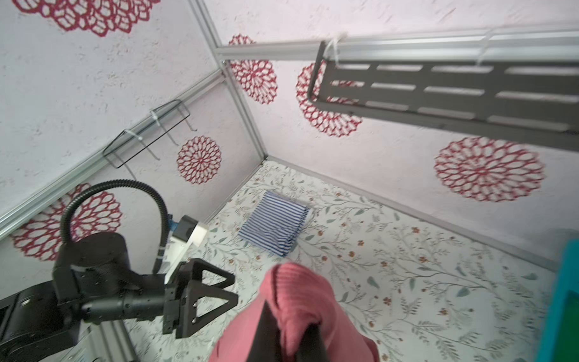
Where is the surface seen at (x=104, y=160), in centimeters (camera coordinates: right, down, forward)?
(-48.4, -5.0, 55.6)

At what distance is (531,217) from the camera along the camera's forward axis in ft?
1.473

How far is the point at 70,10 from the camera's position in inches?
17.70

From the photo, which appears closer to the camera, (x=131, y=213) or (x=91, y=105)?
(x=91, y=105)

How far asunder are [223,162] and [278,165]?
0.223 m

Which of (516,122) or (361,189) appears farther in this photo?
(361,189)

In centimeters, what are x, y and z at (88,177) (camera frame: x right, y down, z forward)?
(-52.0, -0.9, 54.8)

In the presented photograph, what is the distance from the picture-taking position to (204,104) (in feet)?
2.387

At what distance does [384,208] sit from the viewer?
0.640 metres

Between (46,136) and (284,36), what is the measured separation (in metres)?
0.591

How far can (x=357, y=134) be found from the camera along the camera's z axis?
0.591 meters

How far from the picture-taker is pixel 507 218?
48.4cm

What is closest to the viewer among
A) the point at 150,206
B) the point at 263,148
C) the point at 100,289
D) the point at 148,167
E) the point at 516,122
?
the point at 100,289

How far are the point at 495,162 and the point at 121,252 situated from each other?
2.132 ft

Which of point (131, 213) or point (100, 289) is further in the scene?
point (131, 213)

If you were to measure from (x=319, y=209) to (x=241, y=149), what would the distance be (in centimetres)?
42.1

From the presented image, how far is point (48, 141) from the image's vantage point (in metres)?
0.485

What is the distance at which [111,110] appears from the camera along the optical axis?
550mm

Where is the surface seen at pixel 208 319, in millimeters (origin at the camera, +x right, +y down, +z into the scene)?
(-117, 187, 308)

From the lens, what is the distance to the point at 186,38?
0.625 meters

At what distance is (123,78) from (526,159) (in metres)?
0.901

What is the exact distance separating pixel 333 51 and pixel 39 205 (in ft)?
2.425

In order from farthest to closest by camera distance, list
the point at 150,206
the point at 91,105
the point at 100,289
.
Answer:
the point at 150,206, the point at 91,105, the point at 100,289
